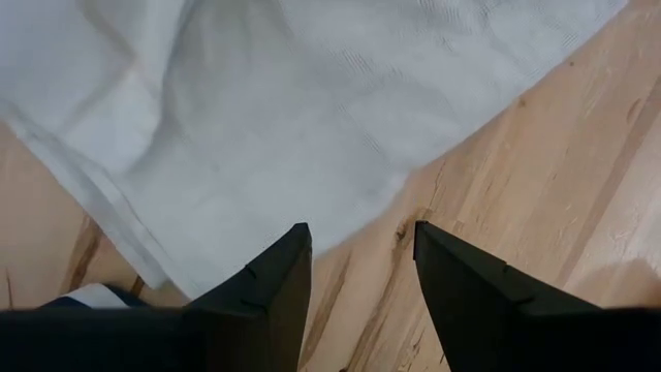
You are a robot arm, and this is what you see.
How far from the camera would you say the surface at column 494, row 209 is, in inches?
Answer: approximately 9.0 in
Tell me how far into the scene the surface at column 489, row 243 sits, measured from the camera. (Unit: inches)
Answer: approximately 9.1 in
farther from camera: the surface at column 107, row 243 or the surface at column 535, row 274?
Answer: the surface at column 535, row 274
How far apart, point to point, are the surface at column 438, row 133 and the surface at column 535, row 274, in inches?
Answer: approximately 5.1 in
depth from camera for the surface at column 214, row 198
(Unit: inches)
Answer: approximately 7.7 in
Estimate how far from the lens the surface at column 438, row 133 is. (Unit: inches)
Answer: approximately 8.3 in
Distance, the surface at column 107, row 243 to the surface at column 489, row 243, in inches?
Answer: approximately 9.5 in
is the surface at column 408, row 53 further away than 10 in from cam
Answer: no
